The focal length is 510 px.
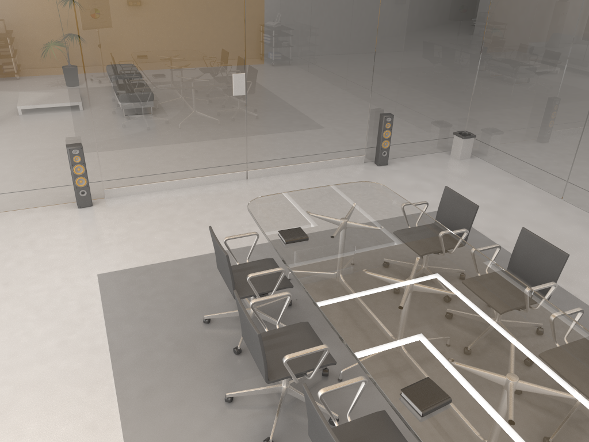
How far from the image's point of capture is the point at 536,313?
305 centimetres

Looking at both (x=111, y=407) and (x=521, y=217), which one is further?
(x=521, y=217)

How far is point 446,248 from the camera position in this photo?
3.68 meters

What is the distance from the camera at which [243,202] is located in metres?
5.87

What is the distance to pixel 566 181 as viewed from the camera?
20.1 feet

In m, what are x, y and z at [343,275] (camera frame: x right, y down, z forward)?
(0.32, 0.36, 3.33)

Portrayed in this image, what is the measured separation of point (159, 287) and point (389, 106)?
4.07 m

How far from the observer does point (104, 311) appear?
13.3 feet

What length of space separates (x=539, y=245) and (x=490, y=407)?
171cm

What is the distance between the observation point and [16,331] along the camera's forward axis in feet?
12.5

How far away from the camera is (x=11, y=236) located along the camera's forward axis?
505 cm

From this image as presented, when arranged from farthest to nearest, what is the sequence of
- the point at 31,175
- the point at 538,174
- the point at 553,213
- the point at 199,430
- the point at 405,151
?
the point at 405,151, the point at 538,174, the point at 553,213, the point at 31,175, the point at 199,430

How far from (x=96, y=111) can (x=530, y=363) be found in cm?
470

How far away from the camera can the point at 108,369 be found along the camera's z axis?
3.52m

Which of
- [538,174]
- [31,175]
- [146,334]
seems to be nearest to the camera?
[146,334]

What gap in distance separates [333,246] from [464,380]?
140 centimetres

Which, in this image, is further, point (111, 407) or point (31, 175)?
point (31, 175)

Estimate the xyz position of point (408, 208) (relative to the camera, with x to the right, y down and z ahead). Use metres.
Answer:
(0.95, -0.10, 4.24)

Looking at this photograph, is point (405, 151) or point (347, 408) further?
point (405, 151)

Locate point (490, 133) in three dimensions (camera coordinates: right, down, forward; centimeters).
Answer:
(275, -123, 714)

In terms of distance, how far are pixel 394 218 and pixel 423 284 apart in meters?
0.91

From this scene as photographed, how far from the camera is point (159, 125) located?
5.72 metres

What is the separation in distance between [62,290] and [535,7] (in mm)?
6077
